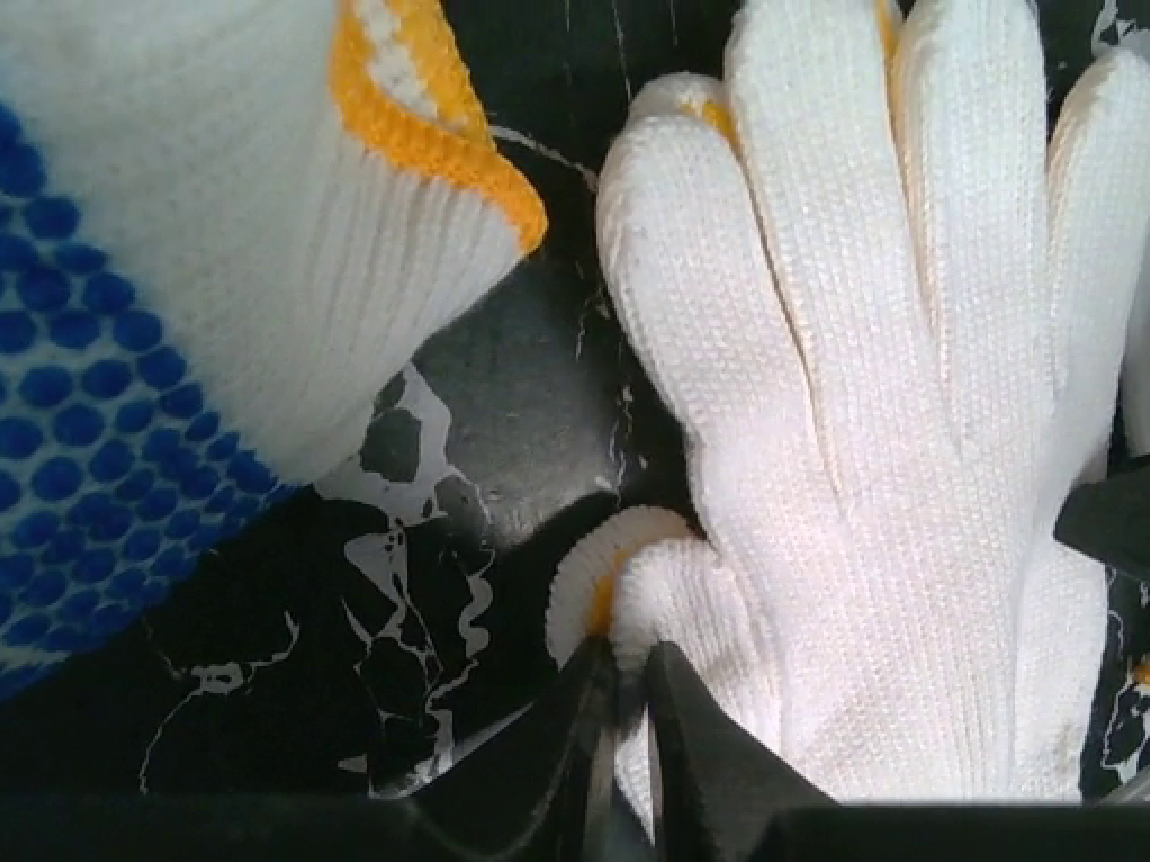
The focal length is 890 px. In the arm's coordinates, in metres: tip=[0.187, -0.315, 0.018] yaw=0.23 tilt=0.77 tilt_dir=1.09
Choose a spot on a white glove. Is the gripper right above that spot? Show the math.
White glove: pixel (863, 304)
Going straight down, the gripper lands at: (628, 658)
Error right in the image ≈ 0.039 m
Error up in the image ≈ 0.058 m
Image right, in the arm's axes = (cos(yaw), sin(yaw)) = (cos(0.23), sin(0.23)) = (0.974, 0.228)
Image up, in the arm's axes = (-sin(yaw), cos(yaw)) = (-0.228, 0.974)
Move = error right × image right + error up × image up = 0.039 × (0.974, 0.228) + 0.058 × (-0.228, 0.974) = (0.025, 0.065) m
New position = tip + move = (0.187, -0.315) + (0.025, 0.065) = (0.212, -0.250) m
Distance to move = √(0.025² + 0.065²) = 0.070 m
Lined up (within 0.02 m)? 0.070 ≥ 0.02, so no
